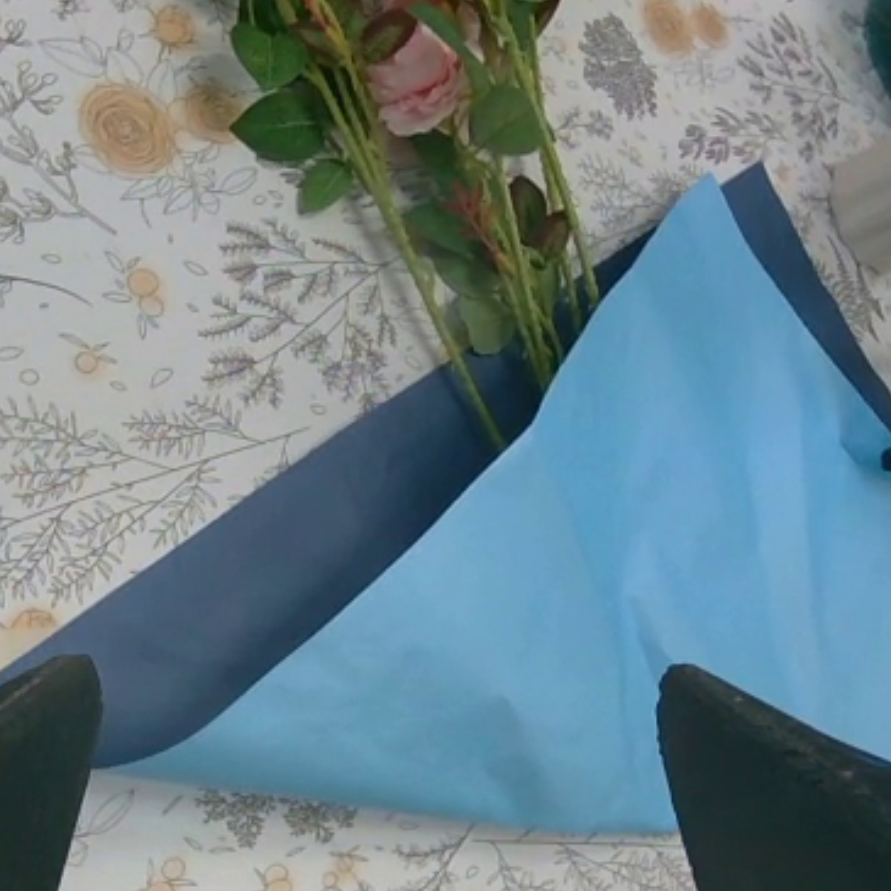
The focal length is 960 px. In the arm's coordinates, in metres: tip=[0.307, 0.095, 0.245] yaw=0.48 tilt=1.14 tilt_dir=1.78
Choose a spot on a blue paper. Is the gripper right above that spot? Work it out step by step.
Blue paper: pixel (692, 508)
Spot straight below the gripper: (69, 720)
Gap right in the image ~ 0.287 m
Gap up in the image ~ 0.108 m
Image right, in the arm's axes = (cos(yaw), sin(yaw)) = (cos(0.48), sin(0.48)) = (0.887, 0.462)
Image up, in the arm's axes = (-sin(yaw), cos(yaw)) = (-0.462, 0.887)
Move = gap right * image right + gap up * image up = 0.287 * (0.887, 0.462) + 0.108 * (-0.462, 0.887) = (0.205, 0.228) m
Target = tip + move = (0.307, 0.095) + (0.205, 0.228) = (0.512, 0.323) m
Length of the move = sqrt(0.205**2 + 0.228**2) = 0.307 m
Lined up (within 0.02 m)? 0.307 >= 0.02, so no
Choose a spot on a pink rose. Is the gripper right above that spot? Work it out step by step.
Pink rose: pixel (421, 84)
Spot straight below the gripper: (69, 720)
Gap right in the image ~ 0.122 m
Gap up in the image ~ 0.274 m
Image right, in the arm's axes = (cos(yaw), sin(yaw)) = (cos(0.48), sin(0.48)) = (0.887, 0.462)
Image up, in the arm's axes = (-sin(yaw), cos(yaw)) = (-0.462, 0.887)
Move = gap right * image right + gap up * image up = 0.122 * (0.887, 0.462) + 0.274 * (-0.462, 0.887) = (-0.018, 0.299) m
Target = tip + move = (0.307, 0.095) + (-0.018, 0.299) = (0.289, 0.394) m
Length of the move = sqrt((-0.018)**2 + 0.299**2) = 0.300 m
Lined up (within 0.02 m)? 0.300 >= 0.02, so no
